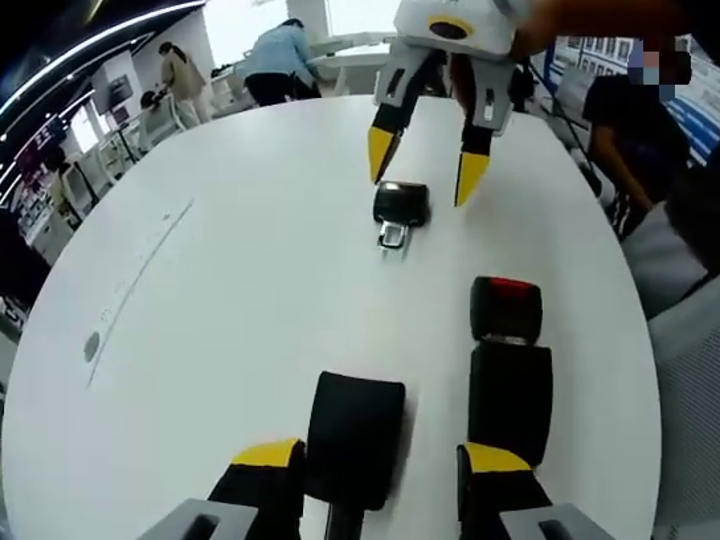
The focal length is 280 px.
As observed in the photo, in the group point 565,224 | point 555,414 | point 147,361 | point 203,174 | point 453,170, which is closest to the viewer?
point 555,414

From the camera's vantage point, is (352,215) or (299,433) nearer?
(299,433)

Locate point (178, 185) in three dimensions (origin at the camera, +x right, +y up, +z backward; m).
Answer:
(-0.306, 0.153, -0.391)

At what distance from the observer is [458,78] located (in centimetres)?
19.5

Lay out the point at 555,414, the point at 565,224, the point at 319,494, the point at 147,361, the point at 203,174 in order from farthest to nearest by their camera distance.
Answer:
the point at 203,174 > the point at 565,224 > the point at 147,361 > the point at 555,414 > the point at 319,494

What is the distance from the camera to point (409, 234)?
250 mm

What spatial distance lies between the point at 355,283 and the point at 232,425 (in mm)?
141

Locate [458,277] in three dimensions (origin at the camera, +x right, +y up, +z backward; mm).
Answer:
(79, -5, -216)

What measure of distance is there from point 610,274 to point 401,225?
0.23 meters

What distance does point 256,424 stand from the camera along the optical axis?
0.16m

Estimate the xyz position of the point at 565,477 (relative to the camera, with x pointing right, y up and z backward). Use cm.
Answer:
(13.4, -12.9, -10.8)

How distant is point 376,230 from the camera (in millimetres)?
257

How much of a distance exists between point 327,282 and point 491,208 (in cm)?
18.5

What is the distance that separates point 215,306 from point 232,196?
6.67 inches

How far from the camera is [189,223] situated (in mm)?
310

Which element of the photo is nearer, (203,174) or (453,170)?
(453,170)

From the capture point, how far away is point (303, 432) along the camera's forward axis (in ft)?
0.50

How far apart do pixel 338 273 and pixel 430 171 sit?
0.18 m

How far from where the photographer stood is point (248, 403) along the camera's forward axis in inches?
6.56

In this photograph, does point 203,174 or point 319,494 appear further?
point 203,174

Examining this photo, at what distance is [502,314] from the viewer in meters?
0.17

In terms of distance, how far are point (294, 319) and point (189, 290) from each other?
12.2cm

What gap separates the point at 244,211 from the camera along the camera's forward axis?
30.4 centimetres
